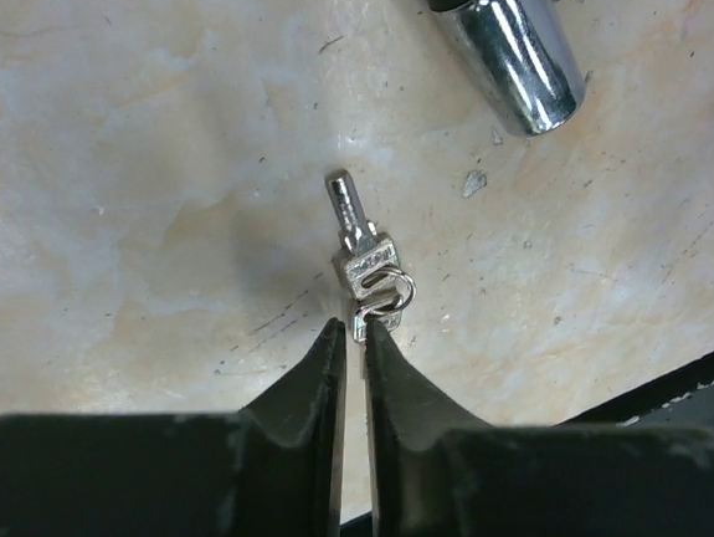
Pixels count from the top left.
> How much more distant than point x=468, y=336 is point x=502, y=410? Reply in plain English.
4.2 centimeters farther.
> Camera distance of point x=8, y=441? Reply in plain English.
Maybe 3.5 centimeters.
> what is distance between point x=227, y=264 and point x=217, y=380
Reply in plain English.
That's roughly 4.3 centimeters.
